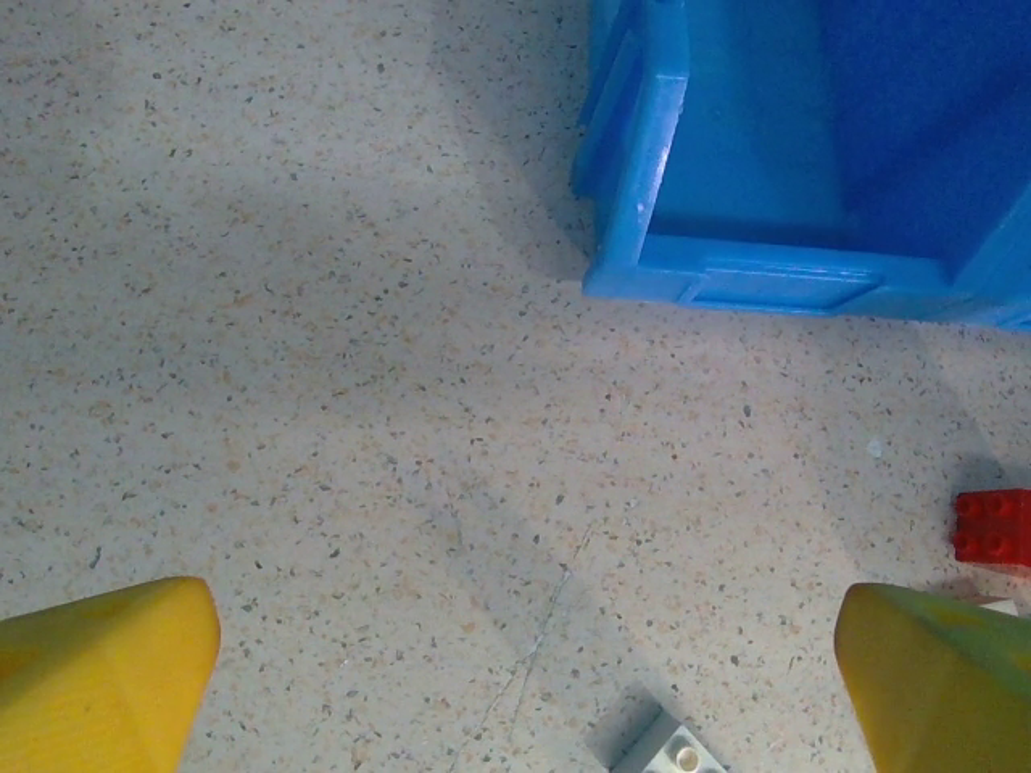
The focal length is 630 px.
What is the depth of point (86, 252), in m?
0.255
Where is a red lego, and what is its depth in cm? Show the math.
Location: (993, 524)
Opposite edges: (991, 491), (991, 562)
Span in the image = 562 − 491 = 71 px
True span ≈ 3.0 cm
Depth = focal length × true span ÷ span in the image = 630 × 3.0 ÷ 71 = 26.6 cm
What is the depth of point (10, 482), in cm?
23.1
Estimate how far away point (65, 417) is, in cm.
23.9
